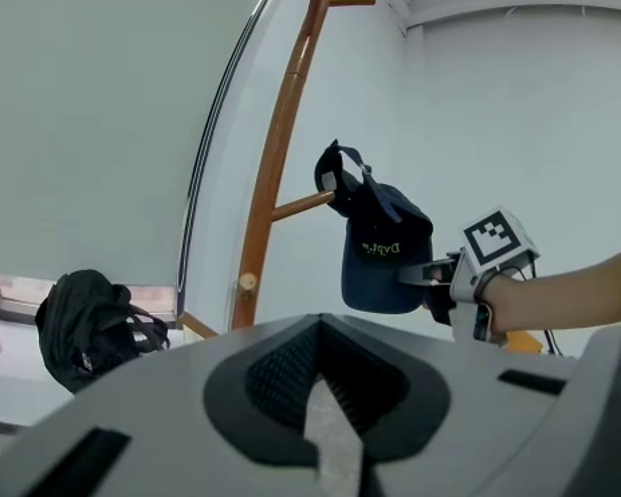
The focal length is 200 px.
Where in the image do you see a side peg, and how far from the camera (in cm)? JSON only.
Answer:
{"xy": [302, 203], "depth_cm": 24.8}

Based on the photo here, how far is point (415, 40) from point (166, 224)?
74.08 inches

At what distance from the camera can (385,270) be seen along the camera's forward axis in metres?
0.311

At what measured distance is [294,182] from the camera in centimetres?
72.5

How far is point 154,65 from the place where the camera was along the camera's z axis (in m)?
0.406

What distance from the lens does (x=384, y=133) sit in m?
0.985

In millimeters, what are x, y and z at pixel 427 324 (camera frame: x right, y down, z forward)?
(634, 433, 1009)

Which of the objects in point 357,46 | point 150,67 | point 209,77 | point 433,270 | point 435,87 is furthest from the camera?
point 435,87

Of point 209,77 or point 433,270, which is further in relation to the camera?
point 209,77

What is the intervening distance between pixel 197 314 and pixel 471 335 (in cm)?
69.3

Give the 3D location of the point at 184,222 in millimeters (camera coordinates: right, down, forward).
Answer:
(-453, -84, 658)

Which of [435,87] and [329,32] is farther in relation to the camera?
[435,87]

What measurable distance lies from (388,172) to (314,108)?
61.8 centimetres

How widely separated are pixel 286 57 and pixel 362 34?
2.041ft

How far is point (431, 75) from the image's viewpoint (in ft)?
2.927

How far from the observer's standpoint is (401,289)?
0.310 meters

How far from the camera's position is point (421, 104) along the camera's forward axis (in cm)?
95.8

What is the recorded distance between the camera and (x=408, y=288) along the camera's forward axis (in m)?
0.309
